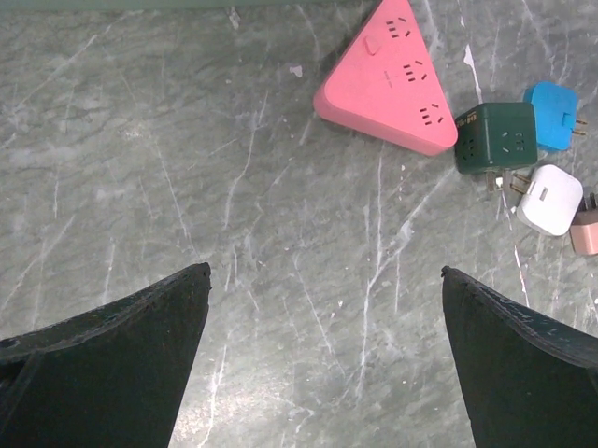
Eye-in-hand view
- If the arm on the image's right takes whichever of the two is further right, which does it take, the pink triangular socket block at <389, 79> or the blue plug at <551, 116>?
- The blue plug.
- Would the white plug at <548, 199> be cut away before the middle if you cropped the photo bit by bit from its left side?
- No.
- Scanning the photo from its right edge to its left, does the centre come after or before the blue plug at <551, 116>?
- After.
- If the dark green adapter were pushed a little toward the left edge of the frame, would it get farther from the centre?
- No.
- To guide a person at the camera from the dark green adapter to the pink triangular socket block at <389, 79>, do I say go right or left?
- Left.
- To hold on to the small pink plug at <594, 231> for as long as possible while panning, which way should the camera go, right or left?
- Right.
